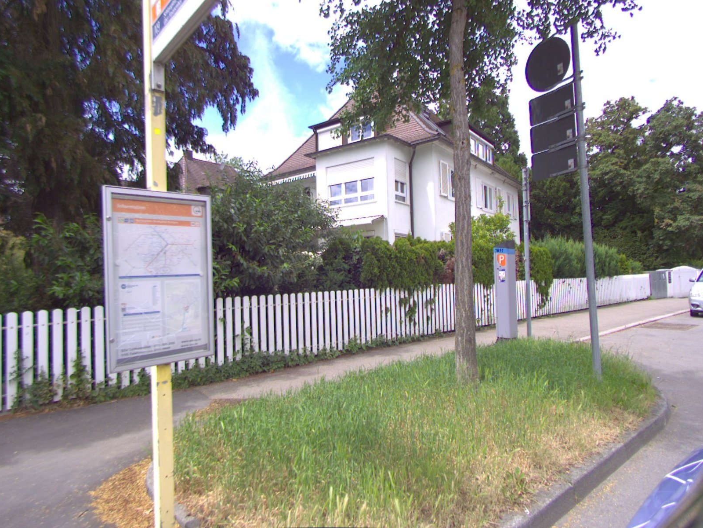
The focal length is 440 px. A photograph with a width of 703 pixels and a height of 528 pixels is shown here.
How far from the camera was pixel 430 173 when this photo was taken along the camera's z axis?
1815 centimetres

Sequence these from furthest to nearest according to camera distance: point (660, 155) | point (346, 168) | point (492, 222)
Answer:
point (660, 155) > point (346, 168) > point (492, 222)

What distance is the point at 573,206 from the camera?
2892cm

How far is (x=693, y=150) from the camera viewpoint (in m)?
24.7

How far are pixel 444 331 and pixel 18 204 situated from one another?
861 cm

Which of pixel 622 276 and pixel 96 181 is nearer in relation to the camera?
pixel 96 181

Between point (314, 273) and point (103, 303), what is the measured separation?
4.07 meters

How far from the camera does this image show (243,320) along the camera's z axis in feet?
20.8

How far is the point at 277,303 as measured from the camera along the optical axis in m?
6.72

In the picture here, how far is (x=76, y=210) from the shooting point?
8.04 m

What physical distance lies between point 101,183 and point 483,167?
19.4 metres

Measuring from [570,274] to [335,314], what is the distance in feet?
32.9

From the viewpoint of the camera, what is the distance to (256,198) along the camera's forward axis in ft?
25.3

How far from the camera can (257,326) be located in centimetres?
653

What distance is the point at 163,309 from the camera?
18.4ft

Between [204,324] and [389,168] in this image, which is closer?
[204,324]

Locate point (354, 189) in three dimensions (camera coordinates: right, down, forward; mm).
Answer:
(118, -3358, 20465)

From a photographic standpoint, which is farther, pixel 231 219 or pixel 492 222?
pixel 492 222

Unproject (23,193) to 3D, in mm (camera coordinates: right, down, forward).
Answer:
(-5828, -1195, 7463)

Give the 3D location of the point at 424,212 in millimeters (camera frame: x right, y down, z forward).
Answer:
(3012, -2069, 18299)

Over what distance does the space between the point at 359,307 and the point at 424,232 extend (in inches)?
423

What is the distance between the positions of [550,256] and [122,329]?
11.6 metres

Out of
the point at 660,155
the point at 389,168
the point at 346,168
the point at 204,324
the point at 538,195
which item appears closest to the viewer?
the point at 204,324
